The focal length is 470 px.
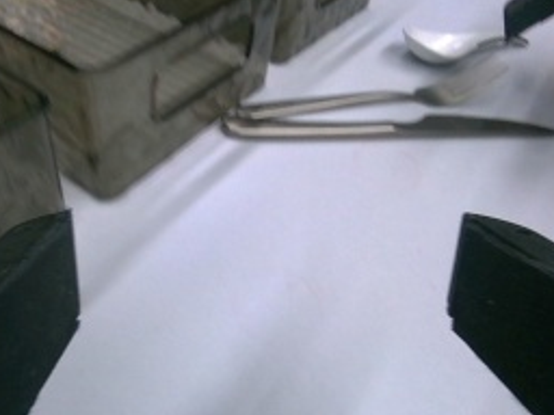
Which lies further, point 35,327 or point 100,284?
point 100,284

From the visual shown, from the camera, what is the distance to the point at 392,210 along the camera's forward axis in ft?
0.860

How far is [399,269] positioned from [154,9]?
0.260m

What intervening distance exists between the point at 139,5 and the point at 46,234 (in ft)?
1.056

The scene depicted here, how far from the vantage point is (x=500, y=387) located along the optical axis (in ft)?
0.669

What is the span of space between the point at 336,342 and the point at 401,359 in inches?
1.09

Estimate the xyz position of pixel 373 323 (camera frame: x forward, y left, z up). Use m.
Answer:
(0.213, -0.042, -0.051)

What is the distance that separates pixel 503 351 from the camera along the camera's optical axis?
0.280 feet

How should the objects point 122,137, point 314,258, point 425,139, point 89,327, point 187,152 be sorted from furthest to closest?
point 425,139
point 187,152
point 314,258
point 122,137
point 89,327

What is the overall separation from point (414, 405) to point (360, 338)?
0.106ft

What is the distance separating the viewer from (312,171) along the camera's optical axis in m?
0.272

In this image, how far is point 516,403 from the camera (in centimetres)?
20.1

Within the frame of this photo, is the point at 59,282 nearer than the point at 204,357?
Yes

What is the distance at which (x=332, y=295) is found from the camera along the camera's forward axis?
219 mm

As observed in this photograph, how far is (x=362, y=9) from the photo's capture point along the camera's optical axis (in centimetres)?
41.6

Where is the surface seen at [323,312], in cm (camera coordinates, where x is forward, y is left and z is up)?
(21.2, -2.0, -4.7)

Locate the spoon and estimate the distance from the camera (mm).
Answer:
[446,44], 368 mm

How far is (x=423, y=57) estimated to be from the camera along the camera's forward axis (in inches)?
14.43
